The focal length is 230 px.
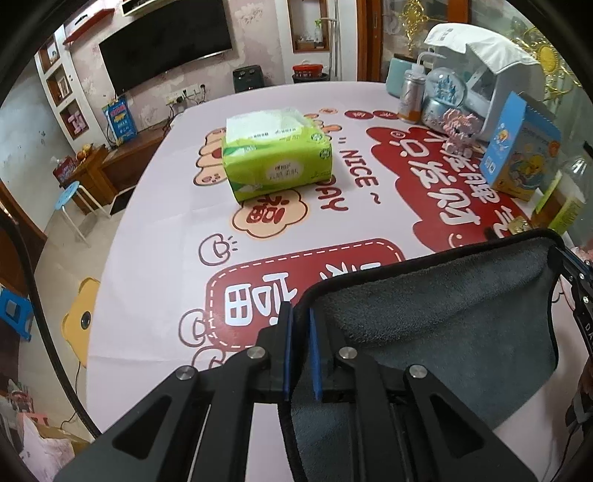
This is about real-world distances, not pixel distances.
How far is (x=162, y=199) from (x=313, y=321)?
0.337 metres

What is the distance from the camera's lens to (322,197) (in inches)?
11.29

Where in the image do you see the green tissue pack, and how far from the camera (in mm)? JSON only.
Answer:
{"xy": [276, 159], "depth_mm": 254}

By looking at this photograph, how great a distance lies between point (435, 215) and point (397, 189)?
0.065 meters

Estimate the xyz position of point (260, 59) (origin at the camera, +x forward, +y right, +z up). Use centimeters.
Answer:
(134.0, -27.8, 154.7)

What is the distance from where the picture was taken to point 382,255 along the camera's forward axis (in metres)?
0.232

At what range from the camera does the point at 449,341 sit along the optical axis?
5.55 inches

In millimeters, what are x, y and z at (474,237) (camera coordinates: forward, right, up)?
(233, 238, 18)

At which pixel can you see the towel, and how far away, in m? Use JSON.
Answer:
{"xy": [437, 326], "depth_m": 0.145}

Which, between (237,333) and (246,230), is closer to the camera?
(237,333)

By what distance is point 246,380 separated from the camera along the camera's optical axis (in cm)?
6.3

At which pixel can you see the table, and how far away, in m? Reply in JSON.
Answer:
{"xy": [156, 260], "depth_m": 0.256}

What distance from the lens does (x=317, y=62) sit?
1.351 metres

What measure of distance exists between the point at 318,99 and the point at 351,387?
61.7 cm

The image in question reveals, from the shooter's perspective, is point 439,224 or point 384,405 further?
point 439,224

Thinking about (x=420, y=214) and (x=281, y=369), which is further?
(x=420, y=214)

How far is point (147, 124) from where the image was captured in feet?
5.176

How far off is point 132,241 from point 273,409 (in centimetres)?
29.6

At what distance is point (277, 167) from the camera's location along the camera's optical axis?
26.1 centimetres

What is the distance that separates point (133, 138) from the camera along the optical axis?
60.83 inches
